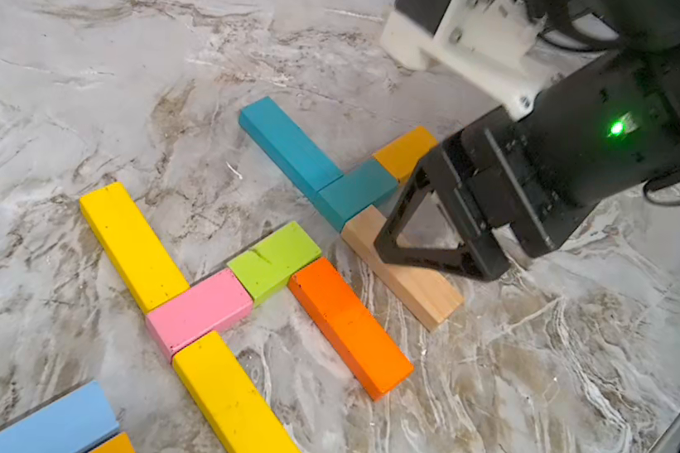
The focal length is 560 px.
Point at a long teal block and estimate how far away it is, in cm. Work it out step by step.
Position in the image: (268, 125)
Edges: (250, 105), (326, 186)
Size in the image = √((326 - 250)² + (186 - 105)²) = 111 px
True size ≈ 8.6 cm
Distance from the camera = focal length · true size / size in the image = 560 · 8.6 / 111 = 43.4 cm
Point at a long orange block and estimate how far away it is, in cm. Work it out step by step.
Position in the image: (368, 349)
Edges: (303, 269), (395, 385)
Size in the image = √((395 - 303)² + (385 - 269)²) = 148 px
True size ≈ 8.7 cm
Distance from the camera = focal length · true size / size in the image = 560 · 8.7 / 148 = 32.9 cm
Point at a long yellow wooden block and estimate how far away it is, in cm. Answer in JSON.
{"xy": [235, 407], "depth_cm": 30.7}
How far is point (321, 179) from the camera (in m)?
0.407
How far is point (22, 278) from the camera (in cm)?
33.9
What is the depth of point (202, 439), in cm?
30.9
